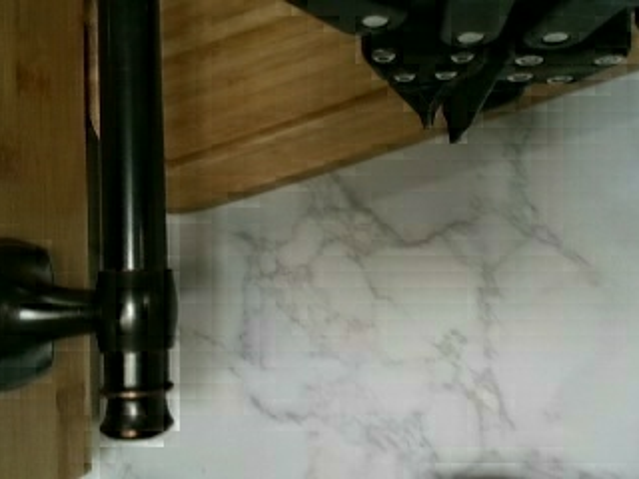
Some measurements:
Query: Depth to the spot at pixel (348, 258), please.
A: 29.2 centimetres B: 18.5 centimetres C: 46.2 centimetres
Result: A: 29.2 centimetres
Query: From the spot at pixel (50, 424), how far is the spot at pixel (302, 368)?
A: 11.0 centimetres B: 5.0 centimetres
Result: A: 11.0 centimetres
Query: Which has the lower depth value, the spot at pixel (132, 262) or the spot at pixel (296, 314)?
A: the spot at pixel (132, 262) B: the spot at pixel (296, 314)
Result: A: the spot at pixel (132, 262)
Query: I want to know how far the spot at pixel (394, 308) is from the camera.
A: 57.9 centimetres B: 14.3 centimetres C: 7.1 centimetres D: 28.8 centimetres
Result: D: 28.8 centimetres
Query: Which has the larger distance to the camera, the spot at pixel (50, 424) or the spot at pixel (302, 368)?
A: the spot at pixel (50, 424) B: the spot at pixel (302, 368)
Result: B: the spot at pixel (302, 368)
